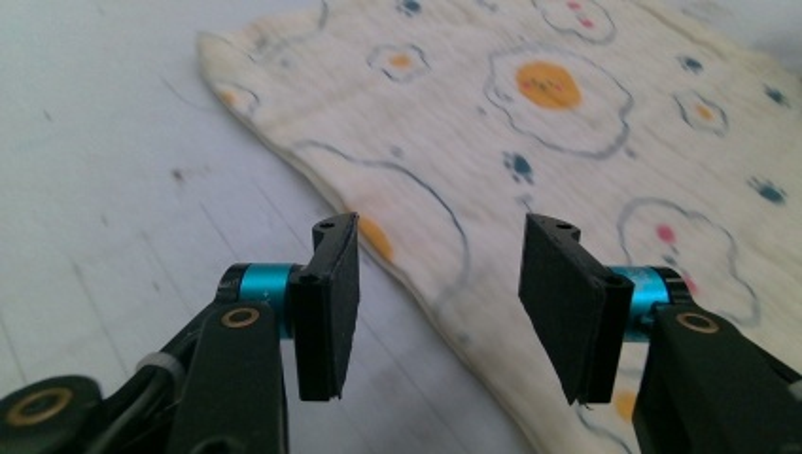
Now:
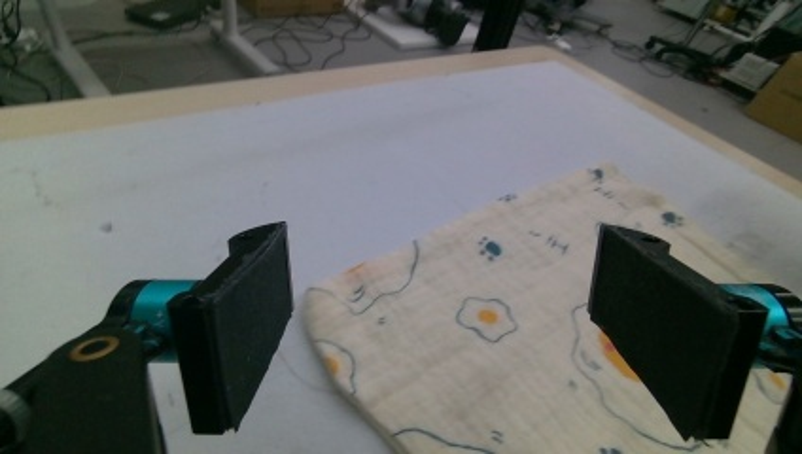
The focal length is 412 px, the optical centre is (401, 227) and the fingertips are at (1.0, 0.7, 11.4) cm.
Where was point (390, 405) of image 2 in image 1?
[289, 130]
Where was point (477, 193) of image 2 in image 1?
out of view
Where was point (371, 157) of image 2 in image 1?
out of view
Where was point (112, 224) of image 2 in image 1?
out of view
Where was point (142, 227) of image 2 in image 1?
out of view
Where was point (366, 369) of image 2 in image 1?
[263, 100]
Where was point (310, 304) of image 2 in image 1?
[203, 49]
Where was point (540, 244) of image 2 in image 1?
[464, 1]
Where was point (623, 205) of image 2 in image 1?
out of view
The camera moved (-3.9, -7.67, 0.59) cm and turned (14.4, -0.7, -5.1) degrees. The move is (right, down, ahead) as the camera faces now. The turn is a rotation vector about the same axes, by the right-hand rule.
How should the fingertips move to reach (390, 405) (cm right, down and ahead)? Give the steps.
Same point in image 1: (289, 130)
Lens distortion: small
Without the rotation = (289, 130) rotated by (-14.4, 0.7, 5.1) degrees = (302, 226)
Shift in y = 226 - 405 = -179 px
Pixels from centre = 226 - 227 = -1 px
Depth = (focal length · move down - pixels from centre · move ahead) / shift = (412 · (-7.67) - (-1) · 0.59) / (-179) = (-3160.04 - (-0.59)) / (-179) = -3159.45 / (-179) = 17.7 cm
Right of the camera = (x - centre x) · depth / focal length = (390 - 401) · 17.7 / 412 = -0.5 cm
Down from the camera = (y - centre y) · depth / focal length = (405 - 227) · 17.7 / 412 = 7.6 cm
Offset = (right, down, depth) - fingertips = (-0.5, 7.6, 17.7) - (1.0, 0.7, 11.4) = (-1.5, 6.9, 6.3) cm
Between the fingers? no
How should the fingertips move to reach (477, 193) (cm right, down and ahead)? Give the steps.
Same point in image 1: out of view, so can't triangulate
Depth by eye ≈ 29.0 cm
Right of the camera = (x - centre x) · depth / focal length = (477 - 401) · 29.0 / 412 = 5.3 cm
Down from the camera = (y - centre y) · depth / focal length = (193 - 227) · 29.0 / 412 = -2.4 cm
Offset = (right, down, depth) - fingertips = (5.3, -2.4, 29.0) - (1.0, 0.7, 11.4) = (4.3, -3.1, 17.6) cm
Between the fingers? no
